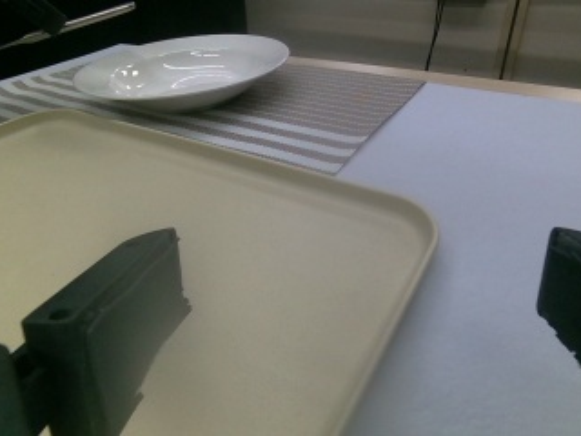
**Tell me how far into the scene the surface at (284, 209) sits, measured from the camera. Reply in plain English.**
About 23.6 cm.

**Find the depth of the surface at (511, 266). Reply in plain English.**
Around 18.8 cm.

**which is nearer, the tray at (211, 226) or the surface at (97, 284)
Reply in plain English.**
The closer one is the surface at (97, 284).

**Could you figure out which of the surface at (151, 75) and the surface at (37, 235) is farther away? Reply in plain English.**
the surface at (151, 75)

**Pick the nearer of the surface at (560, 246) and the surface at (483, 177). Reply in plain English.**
It's the surface at (560, 246).

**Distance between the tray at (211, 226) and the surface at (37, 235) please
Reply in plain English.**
I'd say 10.3 cm.

